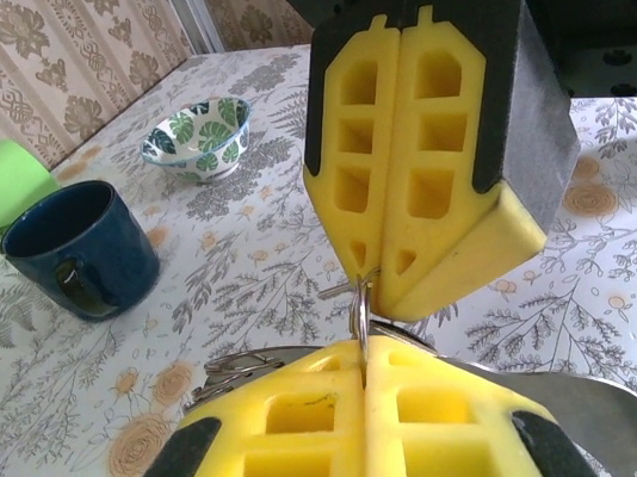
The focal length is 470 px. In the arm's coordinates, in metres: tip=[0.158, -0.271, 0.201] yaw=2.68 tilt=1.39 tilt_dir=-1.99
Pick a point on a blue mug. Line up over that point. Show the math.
Blue mug: at (79, 242)
Going straight down, the gripper lands at: (366, 362)
Error right in the image ≈ -0.229 m
Error up in the image ≈ 0.190 m
Image right, in the arm's axes = (cos(yaw), sin(yaw)) = (cos(2.68), sin(2.68)) = (-0.895, 0.445)
Image up, in the arm's axes = (-sin(yaw), cos(yaw)) = (-0.445, -0.895)
Move = error right · image right + error up · image up = -0.229 · (-0.895, 0.445) + 0.190 · (-0.445, -0.895) = (0.120, -0.272) m
New position = tip + move = (0.158, -0.271) + (0.120, -0.272) = (0.278, -0.543) m
Distance to move = √(0.120² + (-0.272)²) = 0.297 m
Lined up before moving (within 0.02 m)? 0.297 ≥ 0.02, so no
